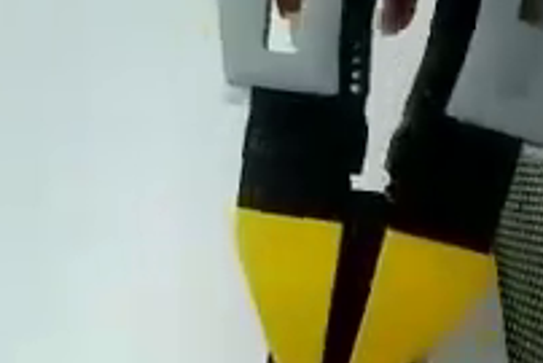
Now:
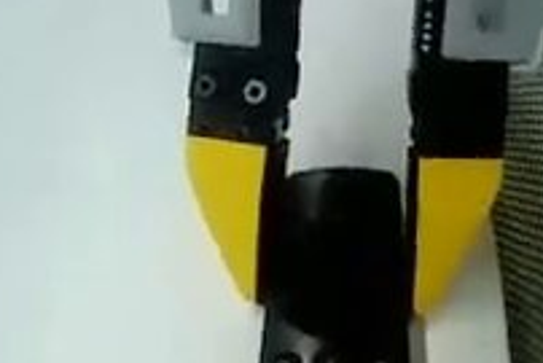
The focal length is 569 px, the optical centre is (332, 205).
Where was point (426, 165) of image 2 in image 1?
moved
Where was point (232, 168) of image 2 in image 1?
moved
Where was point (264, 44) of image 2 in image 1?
moved
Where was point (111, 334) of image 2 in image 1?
[123, 329]
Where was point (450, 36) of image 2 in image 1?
moved
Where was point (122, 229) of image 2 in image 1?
[138, 234]
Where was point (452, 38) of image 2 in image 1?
moved
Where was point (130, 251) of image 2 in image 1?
[145, 254]
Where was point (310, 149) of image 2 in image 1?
hidden
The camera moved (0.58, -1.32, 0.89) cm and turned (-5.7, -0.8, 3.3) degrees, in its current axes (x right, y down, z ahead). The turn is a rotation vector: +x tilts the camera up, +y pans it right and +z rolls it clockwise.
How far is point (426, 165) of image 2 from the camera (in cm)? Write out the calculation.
In image 1: it moved, so can't triangulate
Depth ≈ 12.9 cm
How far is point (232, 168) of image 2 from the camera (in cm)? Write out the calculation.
In image 1: it moved, so can't triangulate
Depth ≈ 13.3 cm
